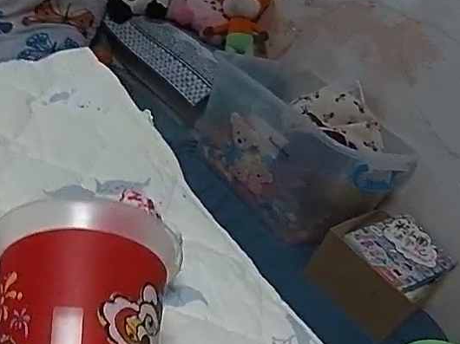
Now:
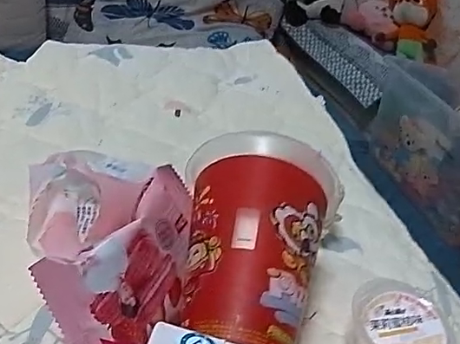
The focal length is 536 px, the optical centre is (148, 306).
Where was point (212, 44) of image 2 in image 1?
[29, 49]
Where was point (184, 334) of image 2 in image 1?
out of view
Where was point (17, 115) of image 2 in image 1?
out of view
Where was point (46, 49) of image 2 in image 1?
out of view
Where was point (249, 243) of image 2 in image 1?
out of view
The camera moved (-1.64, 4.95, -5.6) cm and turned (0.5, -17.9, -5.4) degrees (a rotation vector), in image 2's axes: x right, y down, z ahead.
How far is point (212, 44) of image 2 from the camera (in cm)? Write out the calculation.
Same point in image 1: (29, 49)
Lens distortion: too large to triangulate
Estimated depth ~ 134.3 cm
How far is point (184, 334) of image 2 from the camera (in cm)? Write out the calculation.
Same point in image 1: out of view, so can't triangulate
Estimated depth ~ 20.9 cm
